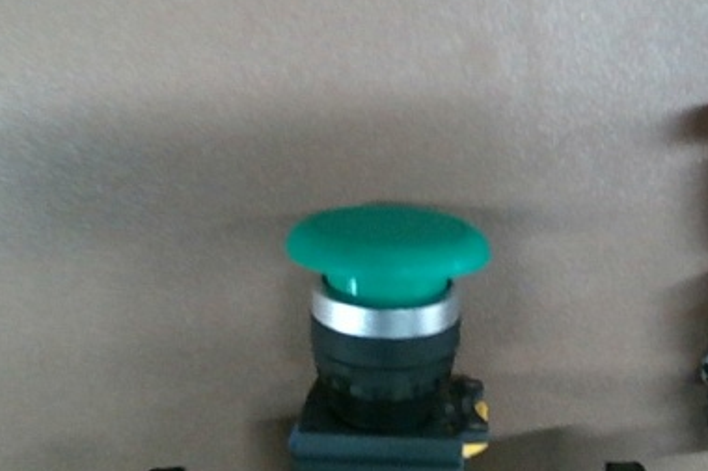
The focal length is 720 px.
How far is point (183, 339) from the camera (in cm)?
15.9
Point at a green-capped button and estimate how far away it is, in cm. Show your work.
Location: (388, 255)
Edge pixels: (289, 255), (489, 255)
Size in pixels = 489 - 289 = 200 px
Actual size ≈ 3.7 cm
Depth = focal length · actual size / size in pixels = 720 · 3.7 / 200 = 13.3 cm
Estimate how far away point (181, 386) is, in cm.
16.1
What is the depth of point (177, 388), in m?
0.161
